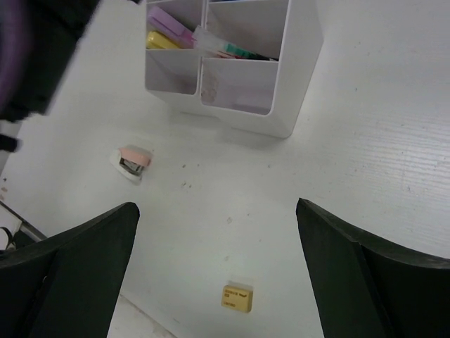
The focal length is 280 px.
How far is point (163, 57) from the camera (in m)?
0.360
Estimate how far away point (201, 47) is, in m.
0.295
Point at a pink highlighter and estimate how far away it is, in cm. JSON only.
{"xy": [169, 21], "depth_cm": 33.3}
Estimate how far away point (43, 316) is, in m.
0.073
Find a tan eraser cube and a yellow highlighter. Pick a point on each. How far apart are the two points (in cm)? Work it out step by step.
Tan eraser cube: at (237, 297), depth ≈ 30.7 cm
Yellow highlighter: at (160, 40), depth ≈ 34.7 cm
Difference across the image ≈ 31.8 cm
Depth difference = 34.7 - 30.7 = 4.0 cm
Straight-line distance = sqrt(difference across the image^2 + depth difference^2) = sqrt(31.8^2 + 4.0^2) = 32.1 cm
